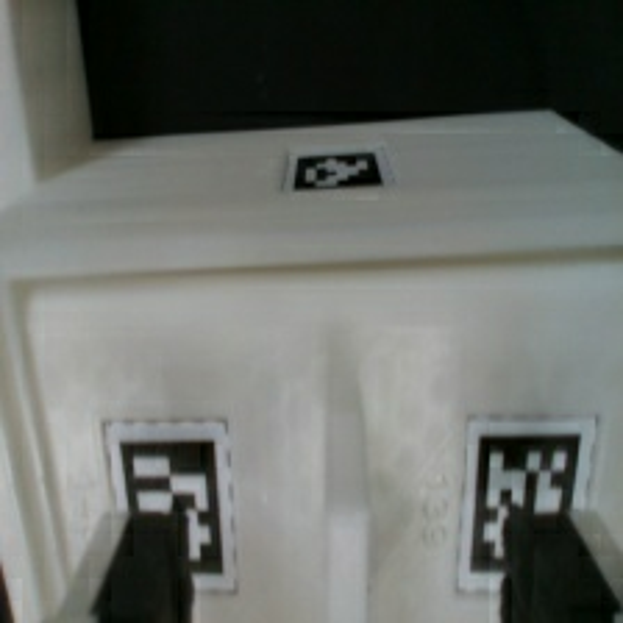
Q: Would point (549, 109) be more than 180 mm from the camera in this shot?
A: no
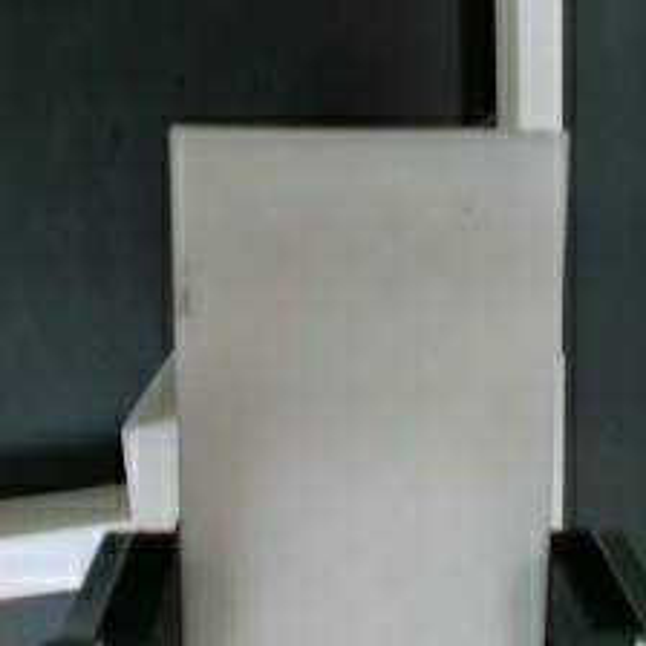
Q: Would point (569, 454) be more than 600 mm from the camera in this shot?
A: no
